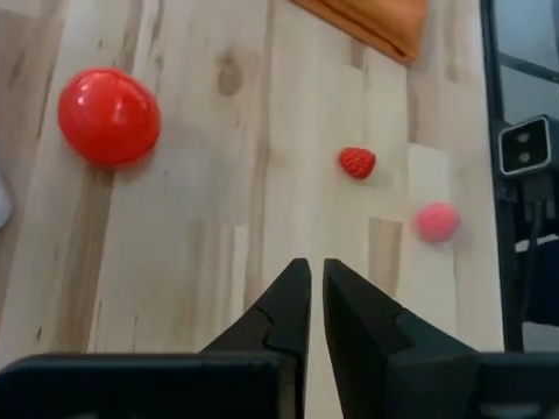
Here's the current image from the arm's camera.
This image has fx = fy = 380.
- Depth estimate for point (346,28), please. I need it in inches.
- Approx. 12.5 in.
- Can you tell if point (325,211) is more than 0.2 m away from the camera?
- Yep.
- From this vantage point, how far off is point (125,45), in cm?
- Approx. 25.3 cm.
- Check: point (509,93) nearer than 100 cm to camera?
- Nope.
